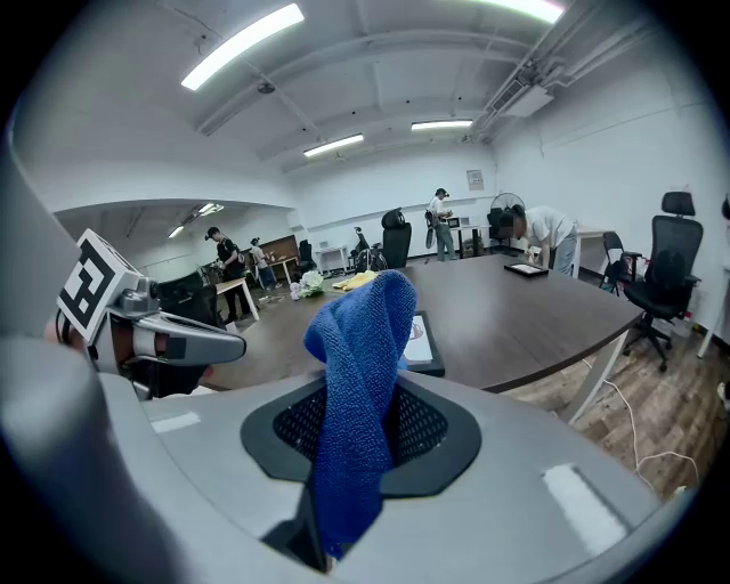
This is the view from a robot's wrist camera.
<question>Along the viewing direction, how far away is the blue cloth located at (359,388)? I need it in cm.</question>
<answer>7.2</answer>
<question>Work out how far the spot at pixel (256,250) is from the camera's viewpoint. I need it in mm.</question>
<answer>4111</answer>
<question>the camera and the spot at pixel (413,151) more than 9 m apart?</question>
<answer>no</answer>
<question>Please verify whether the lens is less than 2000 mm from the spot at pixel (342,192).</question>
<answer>no</answer>
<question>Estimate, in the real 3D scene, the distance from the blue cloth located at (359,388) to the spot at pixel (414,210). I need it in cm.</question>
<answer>474.3</answer>
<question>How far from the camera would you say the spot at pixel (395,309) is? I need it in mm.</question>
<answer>96</answer>
